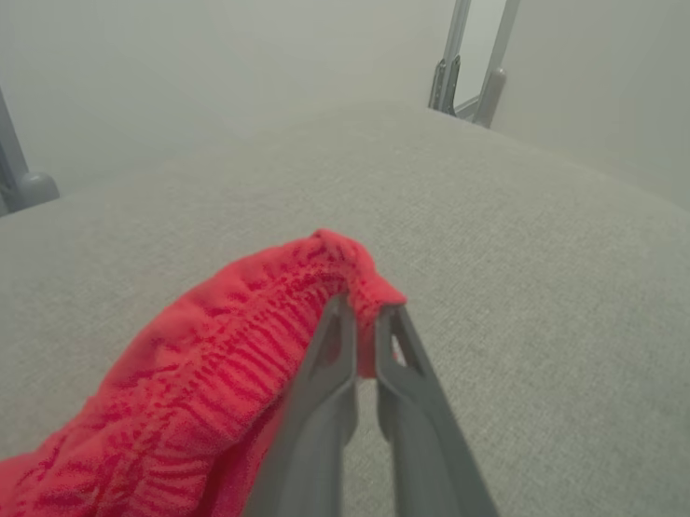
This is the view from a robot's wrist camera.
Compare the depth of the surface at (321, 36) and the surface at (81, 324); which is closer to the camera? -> The surface at (81, 324).
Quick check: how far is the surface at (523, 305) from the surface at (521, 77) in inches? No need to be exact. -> 39 inches.
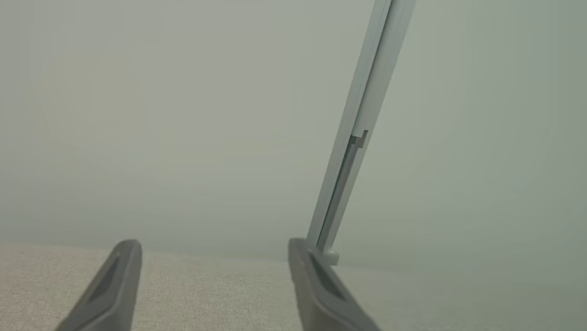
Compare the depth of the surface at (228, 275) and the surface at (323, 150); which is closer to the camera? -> The surface at (228, 275).
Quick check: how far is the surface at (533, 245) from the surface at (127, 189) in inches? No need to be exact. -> 38 inches.
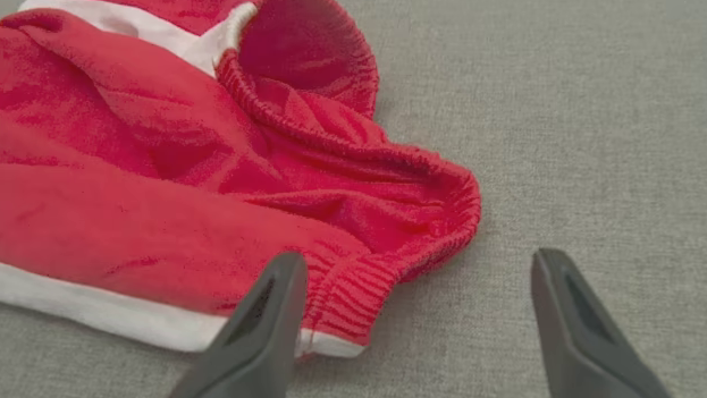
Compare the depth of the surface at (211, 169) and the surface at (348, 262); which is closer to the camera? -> The surface at (348, 262).
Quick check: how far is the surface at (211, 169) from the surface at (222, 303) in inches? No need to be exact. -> 2 inches.
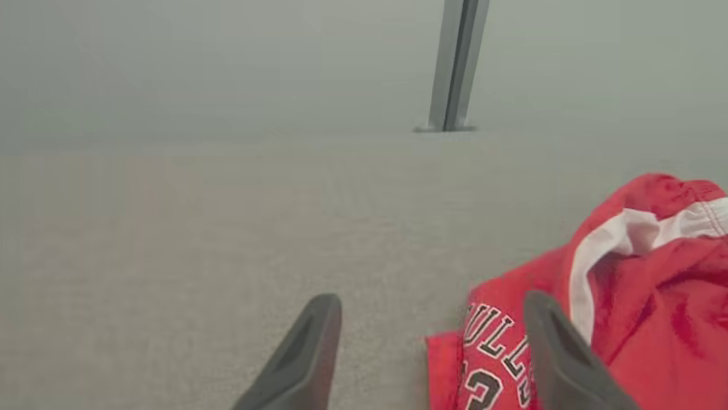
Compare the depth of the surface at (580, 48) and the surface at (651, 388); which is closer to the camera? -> The surface at (651, 388).
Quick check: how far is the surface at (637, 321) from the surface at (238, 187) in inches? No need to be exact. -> 10 inches.
